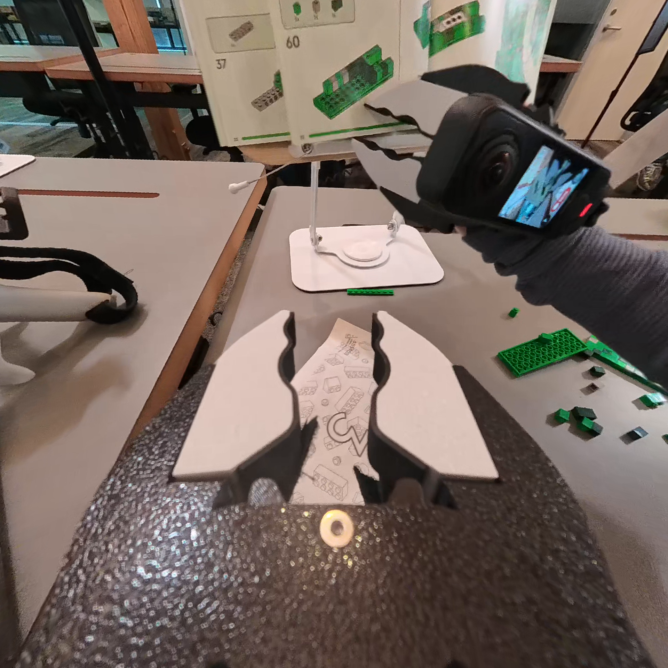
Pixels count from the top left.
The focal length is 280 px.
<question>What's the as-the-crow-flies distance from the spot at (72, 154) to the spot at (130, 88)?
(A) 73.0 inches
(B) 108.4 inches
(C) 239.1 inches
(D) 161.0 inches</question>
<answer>(A) 73.0 inches</answer>
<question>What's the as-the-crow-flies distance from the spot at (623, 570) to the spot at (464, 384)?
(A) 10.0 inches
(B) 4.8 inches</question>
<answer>(A) 10.0 inches</answer>
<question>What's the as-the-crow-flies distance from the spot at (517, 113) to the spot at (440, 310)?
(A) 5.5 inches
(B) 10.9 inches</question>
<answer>(B) 10.9 inches</answer>
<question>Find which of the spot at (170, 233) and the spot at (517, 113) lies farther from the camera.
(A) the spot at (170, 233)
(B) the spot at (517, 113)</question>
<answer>(A) the spot at (170, 233)</answer>
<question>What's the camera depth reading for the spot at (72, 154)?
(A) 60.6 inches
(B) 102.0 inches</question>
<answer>(B) 102.0 inches</answer>
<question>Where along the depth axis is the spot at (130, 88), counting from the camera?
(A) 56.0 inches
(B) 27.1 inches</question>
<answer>(A) 56.0 inches</answer>
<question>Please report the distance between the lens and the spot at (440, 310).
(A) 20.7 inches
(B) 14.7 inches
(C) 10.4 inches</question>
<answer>(B) 14.7 inches</answer>
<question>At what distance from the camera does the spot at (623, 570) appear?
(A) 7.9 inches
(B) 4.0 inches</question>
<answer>(A) 7.9 inches</answer>
